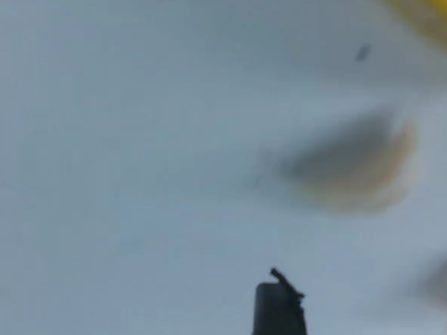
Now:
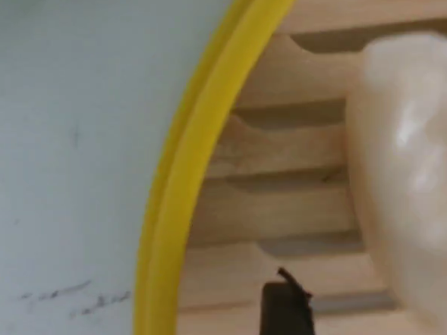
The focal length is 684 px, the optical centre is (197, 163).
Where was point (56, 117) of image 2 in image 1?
out of view
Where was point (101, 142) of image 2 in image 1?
out of view
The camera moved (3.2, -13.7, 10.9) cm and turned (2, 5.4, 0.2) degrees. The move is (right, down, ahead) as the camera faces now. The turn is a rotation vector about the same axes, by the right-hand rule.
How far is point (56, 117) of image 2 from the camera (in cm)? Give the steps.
Same point in image 1: out of view, so can't triangulate
Depth ≈ 16.5 cm
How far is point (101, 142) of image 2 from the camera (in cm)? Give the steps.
Same point in image 1: out of view, so can't triangulate
Depth ≈ 16.6 cm
